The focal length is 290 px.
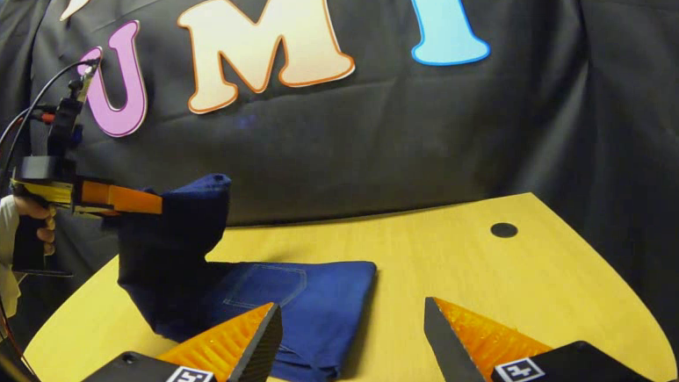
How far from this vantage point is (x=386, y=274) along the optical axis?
45.9 cm

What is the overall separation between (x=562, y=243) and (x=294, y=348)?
48.1cm

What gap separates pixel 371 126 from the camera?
562 mm

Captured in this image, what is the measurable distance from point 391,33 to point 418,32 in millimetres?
56

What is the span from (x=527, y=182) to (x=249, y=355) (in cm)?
72.9

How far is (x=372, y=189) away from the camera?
63.2cm

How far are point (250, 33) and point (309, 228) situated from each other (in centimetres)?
53.4

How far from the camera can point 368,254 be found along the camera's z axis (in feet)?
1.739

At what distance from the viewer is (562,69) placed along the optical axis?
45.9cm

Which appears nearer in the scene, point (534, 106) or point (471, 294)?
point (471, 294)

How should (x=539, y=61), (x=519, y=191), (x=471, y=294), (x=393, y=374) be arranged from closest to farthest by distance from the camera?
(x=393, y=374), (x=471, y=294), (x=539, y=61), (x=519, y=191)

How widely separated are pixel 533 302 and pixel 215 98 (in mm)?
731

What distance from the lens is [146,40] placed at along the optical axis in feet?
1.614

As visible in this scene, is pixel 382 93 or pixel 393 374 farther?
pixel 382 93

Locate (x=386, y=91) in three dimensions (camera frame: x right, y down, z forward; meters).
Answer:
(0.092, -0.227, 0.529)

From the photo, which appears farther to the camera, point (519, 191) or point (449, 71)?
point (519, 191)

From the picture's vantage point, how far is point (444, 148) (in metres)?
0.568

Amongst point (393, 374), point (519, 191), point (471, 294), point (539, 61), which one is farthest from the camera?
point (519, 191)

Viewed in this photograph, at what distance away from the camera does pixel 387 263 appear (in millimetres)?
489

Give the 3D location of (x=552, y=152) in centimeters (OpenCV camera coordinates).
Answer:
(54.2, -10.9, 55.8)

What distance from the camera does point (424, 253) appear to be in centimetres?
49.0

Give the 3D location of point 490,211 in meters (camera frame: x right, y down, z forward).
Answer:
(0.339, 0.054, 0.566)

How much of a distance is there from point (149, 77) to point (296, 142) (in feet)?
1.439
